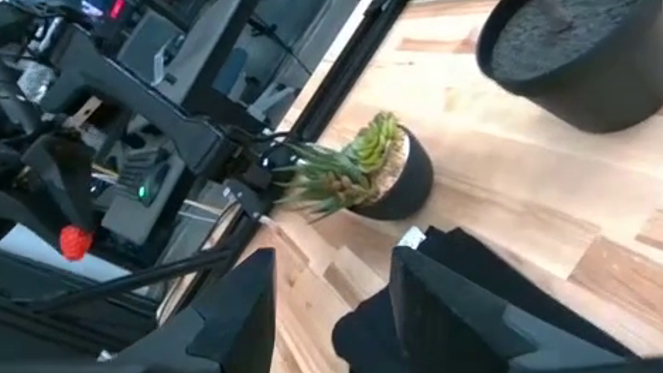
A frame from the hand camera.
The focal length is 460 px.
distance camera the point at (638, 287)
[cm] Round it. Say it as you would aloud.

Thirty centimetres.

Which is the more faraway one, the point at (427, 178) or the point at (9, 158)?

The point at (427, 178).

What distance is the point at (351, 277) from the camera at? [cm] Round it. Say it as you would aloud.

Fifty-one centimetres.

If I'm looking through this camera, how far away is the point at (436, 91)? [cm] Round it. Say it as you would aloud.

Fifty-six centimetres.

Given the point at (499, 161) and the point at (420, 328), return the one closer to the camera.

The point at (420, 328).

